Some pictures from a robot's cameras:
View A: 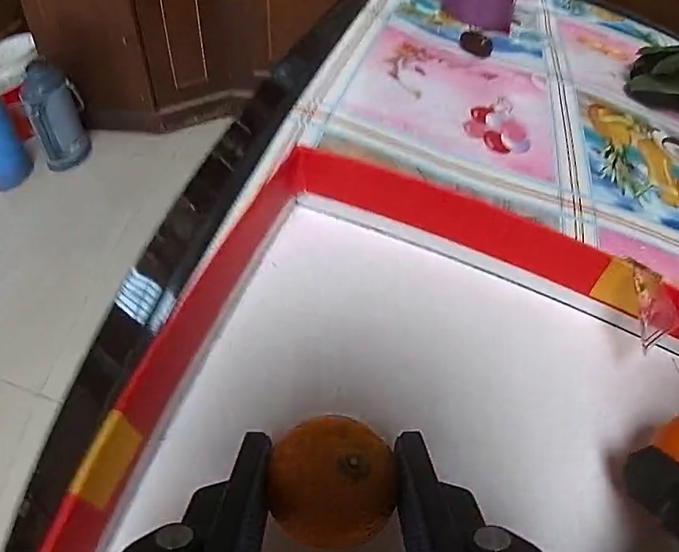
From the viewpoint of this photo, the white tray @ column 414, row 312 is 16.7 centimetres away.
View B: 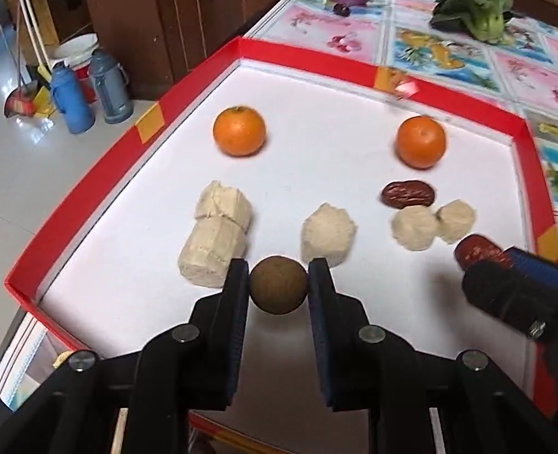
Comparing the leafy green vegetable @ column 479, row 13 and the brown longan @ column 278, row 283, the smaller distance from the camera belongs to the brown longan.
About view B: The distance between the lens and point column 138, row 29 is 121.8 centimetres.
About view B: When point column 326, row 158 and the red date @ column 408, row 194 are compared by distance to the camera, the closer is the red date @ column 408, row 194.
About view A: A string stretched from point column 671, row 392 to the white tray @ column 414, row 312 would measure 11.4 centimetres.
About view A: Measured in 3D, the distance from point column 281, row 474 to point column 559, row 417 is 10.0 centimetres.
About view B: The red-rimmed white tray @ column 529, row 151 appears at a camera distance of 20.0 centimetres.
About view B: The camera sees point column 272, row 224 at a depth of 18.2 centimetres.
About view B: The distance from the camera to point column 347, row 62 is 24.6 centimetres.
